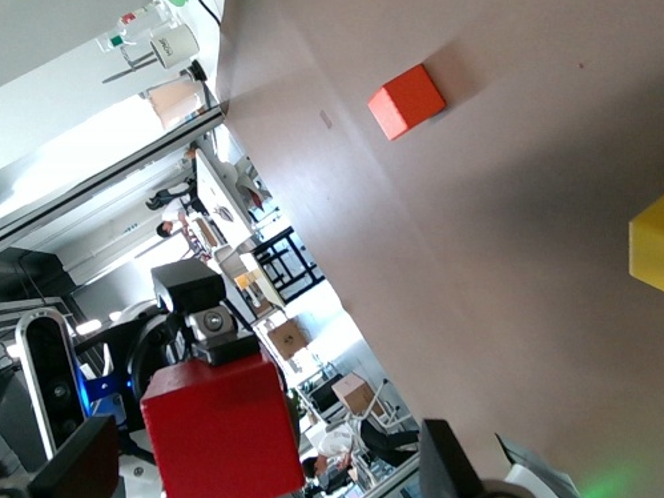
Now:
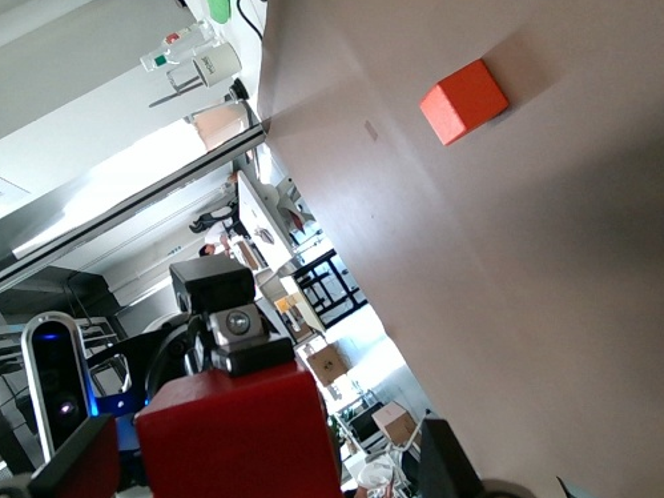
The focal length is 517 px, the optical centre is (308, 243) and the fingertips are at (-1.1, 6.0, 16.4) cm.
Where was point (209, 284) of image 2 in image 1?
[187, 288]
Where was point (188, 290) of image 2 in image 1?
[169, 293]
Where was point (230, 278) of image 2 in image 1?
[205, 284]
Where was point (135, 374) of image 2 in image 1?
[116, 360]
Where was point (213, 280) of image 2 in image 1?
[191, 285]
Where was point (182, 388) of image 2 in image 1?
[171, 377]
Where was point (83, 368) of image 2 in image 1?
[72, 357]
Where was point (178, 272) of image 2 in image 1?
[159, 277]
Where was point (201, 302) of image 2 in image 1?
[181, 304]
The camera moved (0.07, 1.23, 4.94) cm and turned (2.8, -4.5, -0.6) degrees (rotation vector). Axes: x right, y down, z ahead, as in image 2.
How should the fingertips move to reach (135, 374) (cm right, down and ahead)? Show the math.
In image 1: (116, 360)
Lens distortion: small
Corrected for the turn = (116, 360) rotated by (-2.8, 4.5, 0.6) degrees = (158, 382)
Shift in x = 158 - 135 = 23 px
Pixels from centre = 158 - 308 = -150 px
Depth = (focal length * move right - pixels from centre * move ahead) / shift = (517 * 0.07 - (-150) * 4.94) / 23 = (36.19 - (-741)) / 23 = 777.19 / 23 = 33.8 cm
Right of the camera ≈ -11.4 cm
Down from the camera ≈ 8.7 cm
Offset = (right, down, depth) - fingertips = (-11.4, 8.7, 33.8) - (-1.1, 6.0, 16.4) = (-10.3, 2.7, 17.4) cm
Would closing now pinch that exact spot? no
